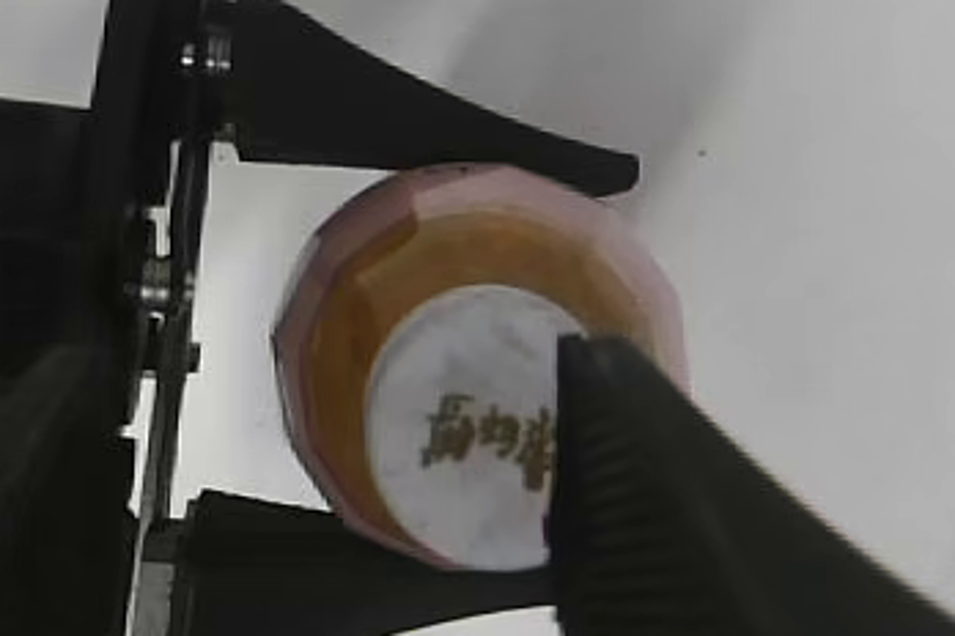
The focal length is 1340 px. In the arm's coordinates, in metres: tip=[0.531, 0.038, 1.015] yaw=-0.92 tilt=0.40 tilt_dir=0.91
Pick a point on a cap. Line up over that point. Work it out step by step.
Cap: pixel (487, 437)
Where the gripper would land: (355, 386)
Gap right in the image ≈ 0.014 m
Gap up in the image ≈ -0.005 m
Image right, in the arm's axes = (cos(yaw), sin(yaw)) = (cos(-0.92), sin(-0.92)) = (0.606, -0.796)
Image up, in the arm's axes = (-sin(yaw), cos(yaw)) = (0.796, 0.606)
Move = gap right × image right + gap up × image up = 0.014 × (0.606, -0.796) + (-0.005) × (0.796, 0.606) = (0.005, -0.014) m
Goal = tip + move = (0.531, 0.038) + (0.005, -0.014) = (0.536, 0.024) m
Length of the move = √(0.005² + (-0.014)²) = 0.015 m
Already lined up (within 0.02 m)? 0.015 < 0.02, so yes
